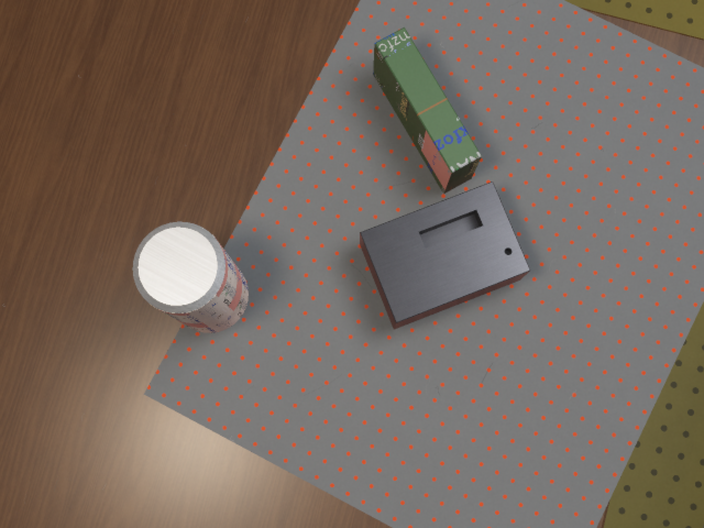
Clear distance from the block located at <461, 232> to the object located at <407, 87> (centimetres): 1.2 centimeters
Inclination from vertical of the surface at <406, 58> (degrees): 90 deg
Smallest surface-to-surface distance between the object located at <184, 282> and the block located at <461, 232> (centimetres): 8.3 centimeters
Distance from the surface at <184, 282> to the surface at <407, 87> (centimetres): 20.3 centimeters
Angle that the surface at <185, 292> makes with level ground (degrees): 0 deg
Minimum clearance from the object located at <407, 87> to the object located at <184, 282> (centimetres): 15.1 centimeters
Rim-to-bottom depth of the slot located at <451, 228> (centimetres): 1.5 centimeters
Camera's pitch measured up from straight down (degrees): 9 deg
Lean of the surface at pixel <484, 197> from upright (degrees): 90 deg
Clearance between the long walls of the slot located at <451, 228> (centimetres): 1.2 centimeters
